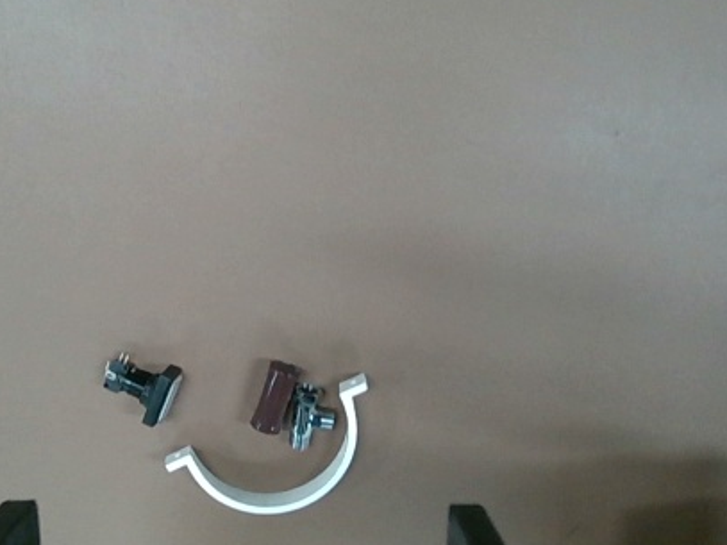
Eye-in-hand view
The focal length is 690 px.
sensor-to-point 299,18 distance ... 56.4 centimetres
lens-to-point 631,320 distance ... 66.5 centimetres
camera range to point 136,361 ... 60.6 centimetres
